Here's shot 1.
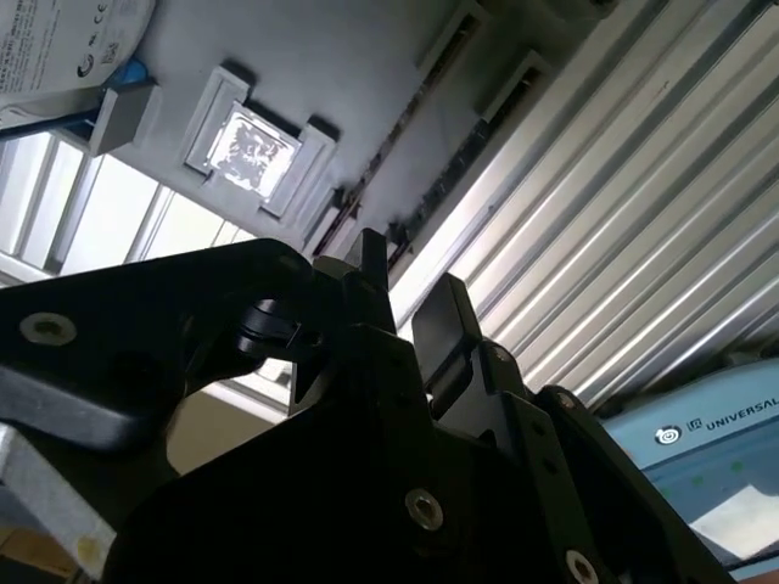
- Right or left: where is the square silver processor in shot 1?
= left
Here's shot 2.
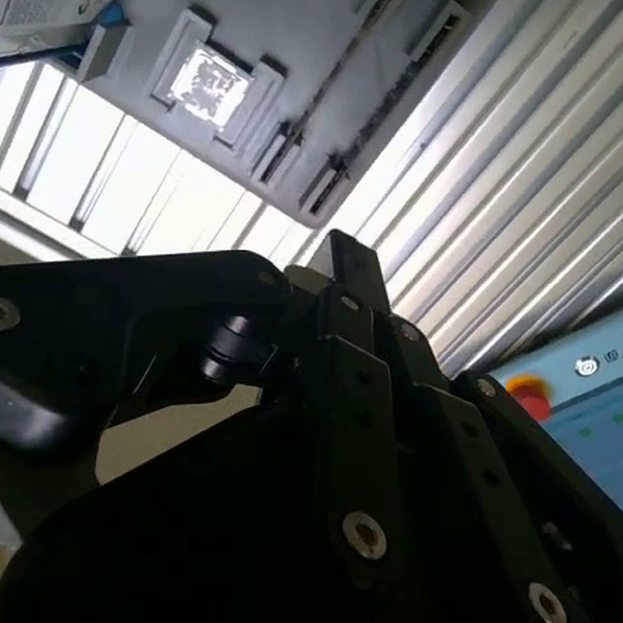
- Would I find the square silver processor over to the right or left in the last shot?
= left
